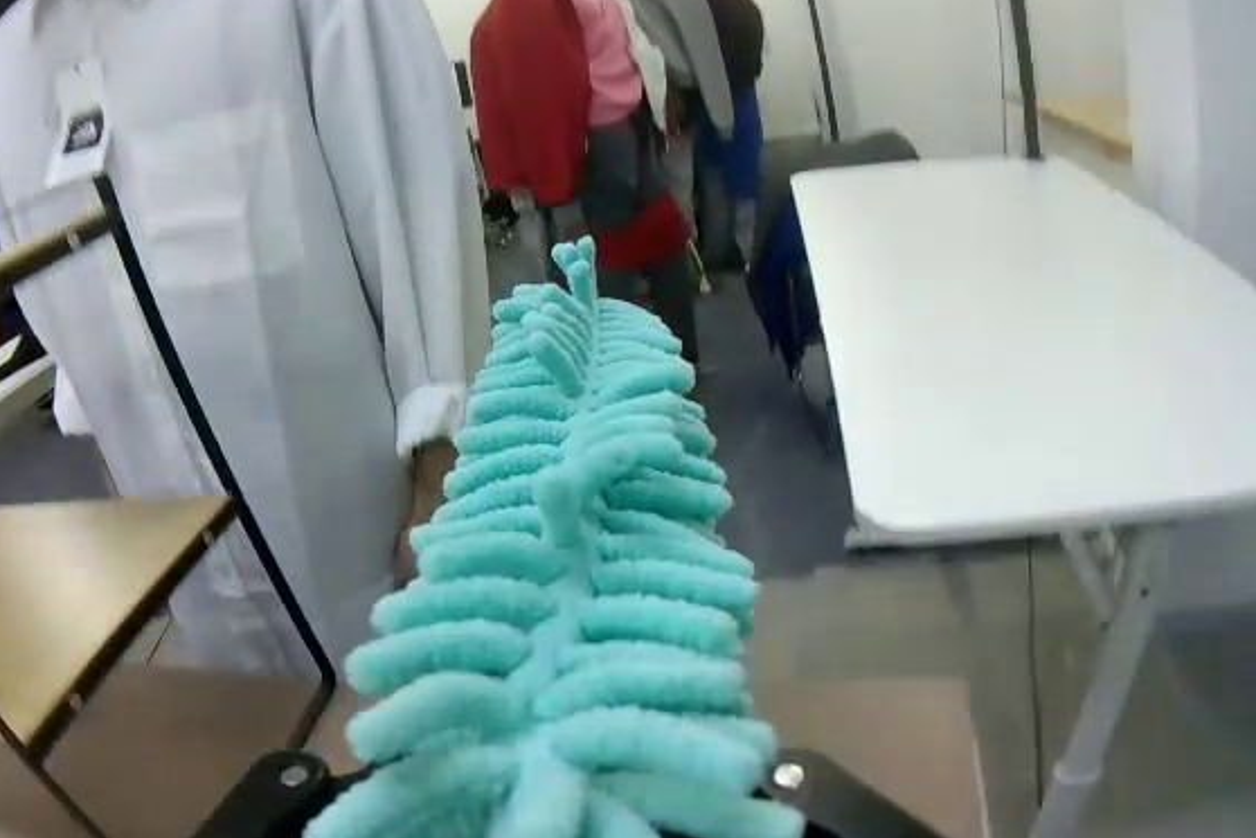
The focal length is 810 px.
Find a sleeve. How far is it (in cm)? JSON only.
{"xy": [381, 73], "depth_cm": 57.3}
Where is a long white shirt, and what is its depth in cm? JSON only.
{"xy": [291, 165], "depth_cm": 57.6}
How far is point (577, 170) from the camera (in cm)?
217.0
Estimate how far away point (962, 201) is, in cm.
112.2
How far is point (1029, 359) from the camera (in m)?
0.671
